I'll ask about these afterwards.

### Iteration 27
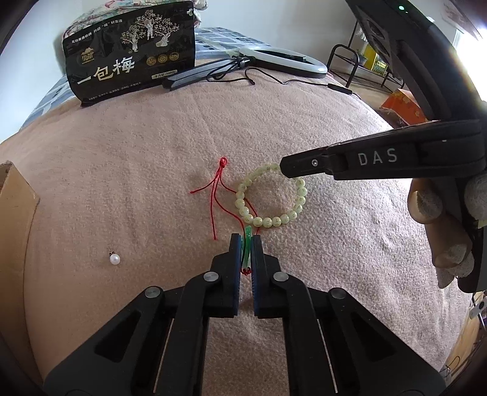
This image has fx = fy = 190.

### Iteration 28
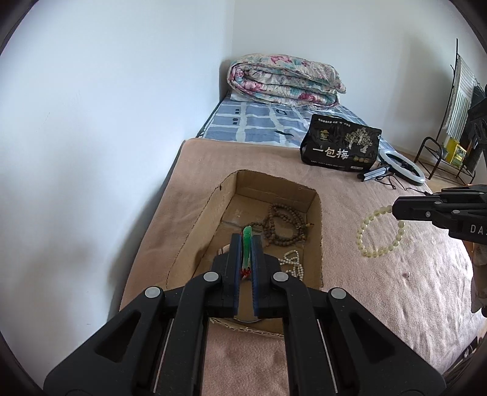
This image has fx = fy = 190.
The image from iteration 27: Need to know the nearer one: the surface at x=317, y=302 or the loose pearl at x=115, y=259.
surface at x=317, y=302

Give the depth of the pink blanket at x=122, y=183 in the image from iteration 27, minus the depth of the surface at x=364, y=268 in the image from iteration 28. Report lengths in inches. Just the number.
-4.7

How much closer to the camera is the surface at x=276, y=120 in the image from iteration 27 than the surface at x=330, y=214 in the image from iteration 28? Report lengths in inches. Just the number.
5.4

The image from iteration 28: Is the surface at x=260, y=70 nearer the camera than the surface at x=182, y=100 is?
No

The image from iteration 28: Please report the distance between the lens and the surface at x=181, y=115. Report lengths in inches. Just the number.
19.1

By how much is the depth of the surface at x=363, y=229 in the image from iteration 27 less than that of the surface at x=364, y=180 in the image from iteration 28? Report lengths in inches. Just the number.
12.7

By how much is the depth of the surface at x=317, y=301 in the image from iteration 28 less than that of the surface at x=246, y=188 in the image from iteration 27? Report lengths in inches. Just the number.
4.0

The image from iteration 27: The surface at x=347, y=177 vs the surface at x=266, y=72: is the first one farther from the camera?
No

